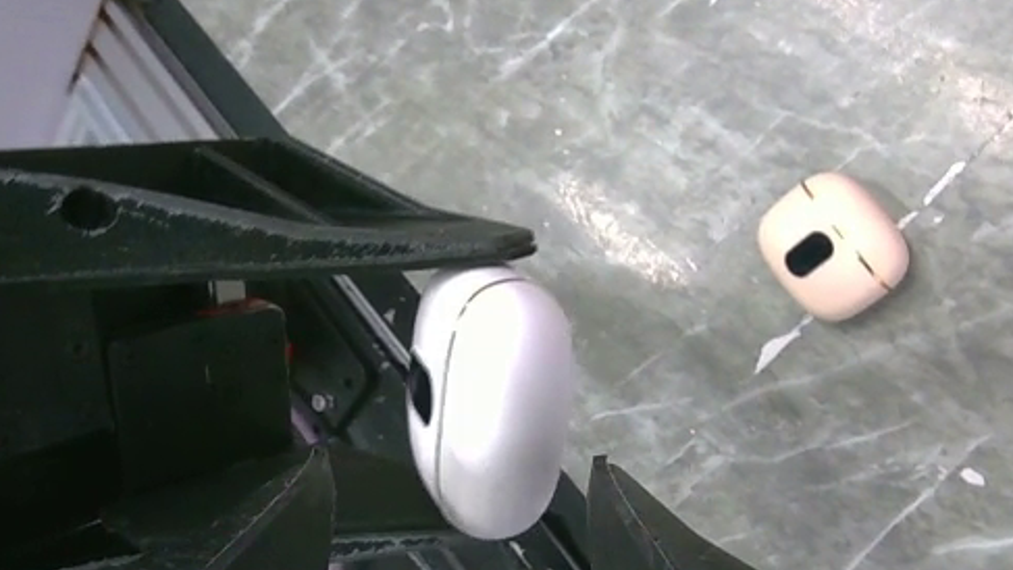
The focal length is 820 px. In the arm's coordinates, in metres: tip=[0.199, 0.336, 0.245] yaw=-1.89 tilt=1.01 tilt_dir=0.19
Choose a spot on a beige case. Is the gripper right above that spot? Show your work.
Beige case: at (830, 244)
Going straight down, the gripper lands at: (467, 475)
Offset right in the image ≈ 0.008 m
Offset up in the image ≈ 0.061 m
Image right, in the arm's axes = (cos(yaw), sin(yaw)) = (cos(-1.89), sin(-1.89)) = (-0.314, -0.949)
Image up, in the arm's axes = (-sin(yaw), cos(yaw)) = (0.949, -0.314)
Move = offset right * image right + offset up * image up = 0.008 * (-0.314, -0.949) + 0.061 * (0.949, -0.314) = (0.055, -0.027) m
Goal = tip + move = (0.199, 0.336) + (0.055, -0.027) = (0.254, 0.309) m
Distance to move = sqrt(0.055^2 + (-0.027)^2) = 0.061 m
Lined up (within 0.02 m)? 0.061 >= 0.02, so no
